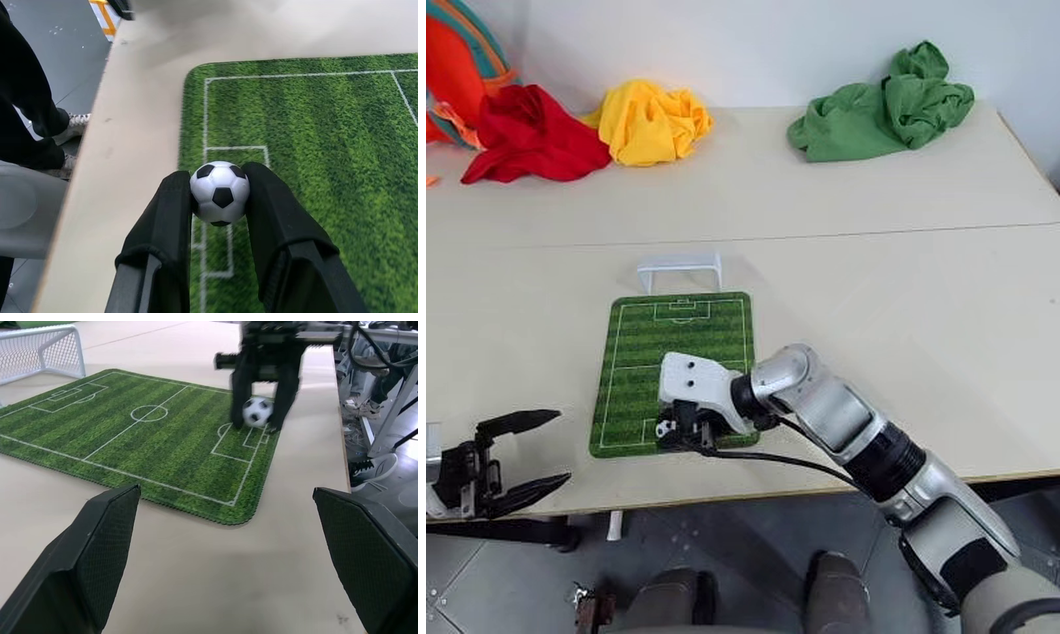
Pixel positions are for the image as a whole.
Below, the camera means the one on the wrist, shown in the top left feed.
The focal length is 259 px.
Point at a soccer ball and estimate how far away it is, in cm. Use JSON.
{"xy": [221, 192], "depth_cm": 8.2}
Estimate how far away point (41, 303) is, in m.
0.110
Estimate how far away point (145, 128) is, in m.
0.147
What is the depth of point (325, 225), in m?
0.113
